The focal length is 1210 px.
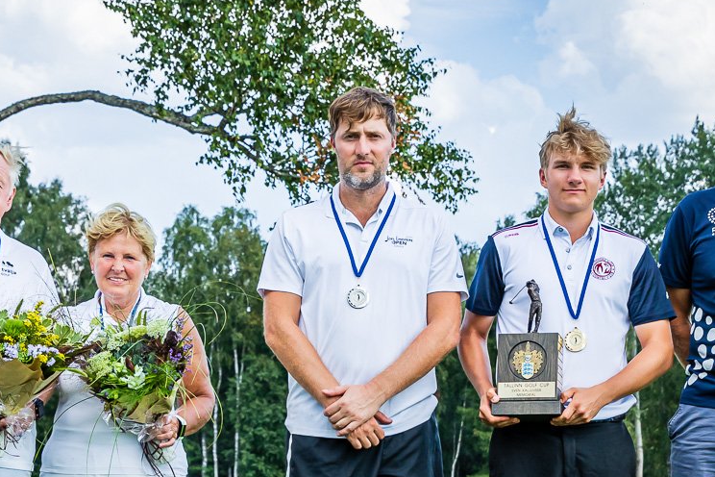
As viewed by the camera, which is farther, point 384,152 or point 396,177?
point 396,177

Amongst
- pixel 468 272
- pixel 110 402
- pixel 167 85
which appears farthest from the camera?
pixel 468 272

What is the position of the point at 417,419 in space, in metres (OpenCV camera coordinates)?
(0.23, 0.71, 4.70)

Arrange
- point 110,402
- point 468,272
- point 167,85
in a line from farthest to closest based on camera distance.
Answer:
point 468,272 → point 167,85 → point 110,402

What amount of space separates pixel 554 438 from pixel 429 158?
434 inches

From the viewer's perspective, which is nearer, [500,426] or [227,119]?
[500,426]

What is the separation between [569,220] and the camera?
194 inches

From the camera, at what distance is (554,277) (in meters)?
4.85

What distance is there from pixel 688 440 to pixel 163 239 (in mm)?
40500

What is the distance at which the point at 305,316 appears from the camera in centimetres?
484

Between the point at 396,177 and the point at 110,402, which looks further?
the point at 396,177

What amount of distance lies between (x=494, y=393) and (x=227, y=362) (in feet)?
131

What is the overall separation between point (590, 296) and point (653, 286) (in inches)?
10.5

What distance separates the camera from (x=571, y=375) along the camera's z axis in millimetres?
4729

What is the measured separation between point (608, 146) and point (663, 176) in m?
44.2

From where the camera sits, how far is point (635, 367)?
4.69 meters

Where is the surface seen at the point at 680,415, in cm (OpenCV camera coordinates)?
(130, 72, 495)

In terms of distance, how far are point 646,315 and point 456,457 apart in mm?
44094

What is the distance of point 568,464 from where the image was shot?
4.68 m

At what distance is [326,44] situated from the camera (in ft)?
51.1

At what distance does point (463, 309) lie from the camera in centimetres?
528

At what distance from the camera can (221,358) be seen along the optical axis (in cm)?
3989

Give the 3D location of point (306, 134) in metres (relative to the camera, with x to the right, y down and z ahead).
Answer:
(-0.65, -1.28, 15.14)
